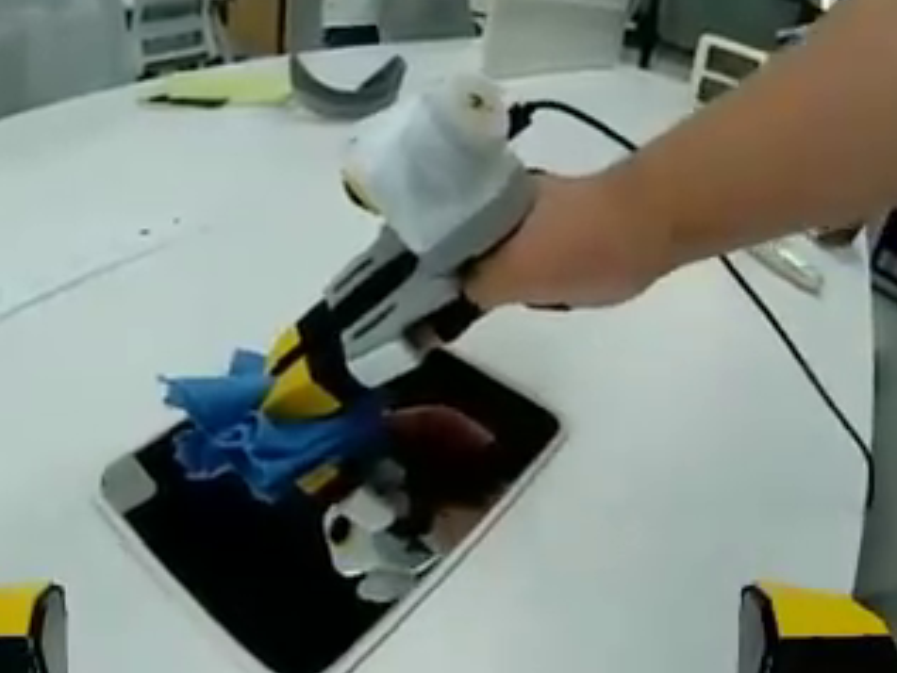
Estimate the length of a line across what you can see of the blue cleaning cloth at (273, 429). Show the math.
Actual span ≈ 10.8 cm
Endpoints: (166, 398), (358, 455)
Span in the image = √((358 - 166)² + (455 - 398)²) = 200 px
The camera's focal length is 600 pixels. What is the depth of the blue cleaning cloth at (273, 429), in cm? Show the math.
Depth = focal length · actual span / span in the image = 600 · 10.8 / 200 = 32.4 cm
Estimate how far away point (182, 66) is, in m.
2.721
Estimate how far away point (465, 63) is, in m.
1.284
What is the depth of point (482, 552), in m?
0.283
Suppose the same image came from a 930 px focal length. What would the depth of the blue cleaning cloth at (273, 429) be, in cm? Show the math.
Depth = focal length · actual span / span in the image = 930 · 10.8 / 200 = 50.2 cm
